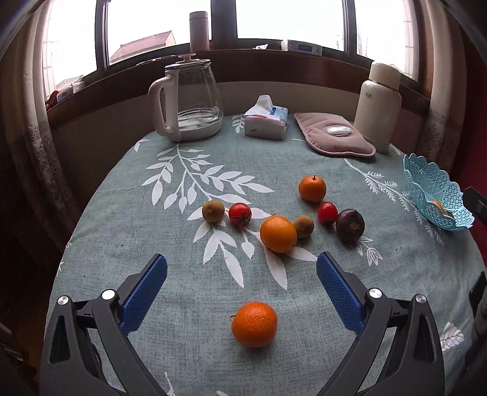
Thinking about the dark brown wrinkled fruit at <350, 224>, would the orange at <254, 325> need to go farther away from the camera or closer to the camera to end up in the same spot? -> farther
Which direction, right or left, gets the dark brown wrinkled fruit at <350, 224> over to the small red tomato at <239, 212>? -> left
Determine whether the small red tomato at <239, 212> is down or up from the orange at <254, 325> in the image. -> up
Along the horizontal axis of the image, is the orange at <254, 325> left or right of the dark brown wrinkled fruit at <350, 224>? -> left
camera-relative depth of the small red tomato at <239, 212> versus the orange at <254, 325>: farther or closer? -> farther
